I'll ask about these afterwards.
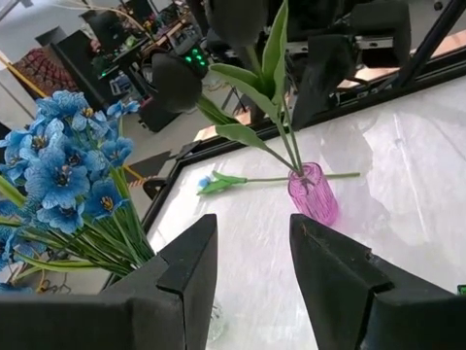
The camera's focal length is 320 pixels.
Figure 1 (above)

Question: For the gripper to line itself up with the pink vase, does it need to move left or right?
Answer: Right

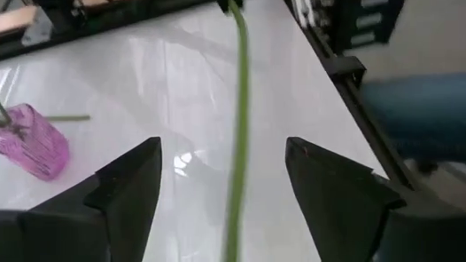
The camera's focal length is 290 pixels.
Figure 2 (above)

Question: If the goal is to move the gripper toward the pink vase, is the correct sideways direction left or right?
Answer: Left

